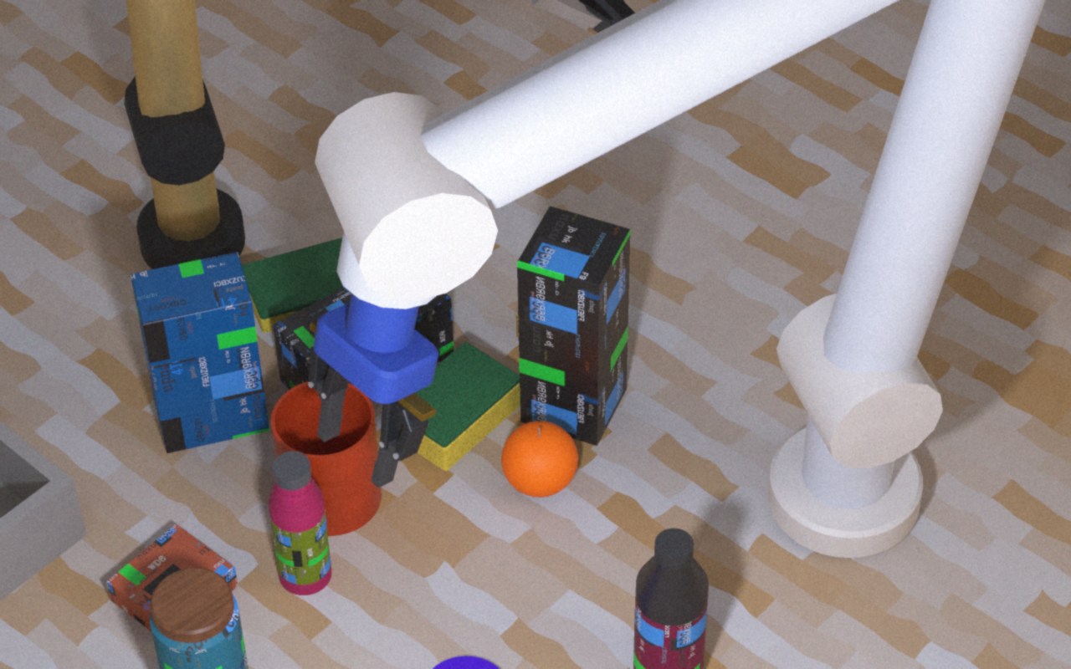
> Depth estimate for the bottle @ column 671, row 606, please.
Somewhere near 196 centimeters.
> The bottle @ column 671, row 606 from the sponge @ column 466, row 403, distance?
Just about 34 centimeters.
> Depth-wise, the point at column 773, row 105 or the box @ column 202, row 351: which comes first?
The box @ column 202, row 351 is nearer the lens.
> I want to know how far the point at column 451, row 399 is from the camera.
222 centimeters from the camera.
